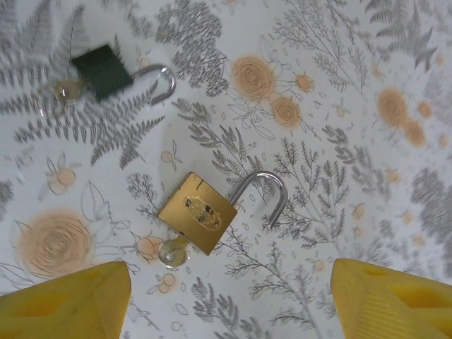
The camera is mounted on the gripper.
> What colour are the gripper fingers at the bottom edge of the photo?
Yellow
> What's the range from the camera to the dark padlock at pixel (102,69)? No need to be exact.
184 mm
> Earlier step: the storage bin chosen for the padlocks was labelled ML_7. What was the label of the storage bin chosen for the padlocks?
The storage bin was labelled ML_7.
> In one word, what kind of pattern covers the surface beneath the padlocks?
Floral
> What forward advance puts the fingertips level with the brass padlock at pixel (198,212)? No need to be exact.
90 mm
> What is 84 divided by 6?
14
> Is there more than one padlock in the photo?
Yes, there are two padlocks in view.
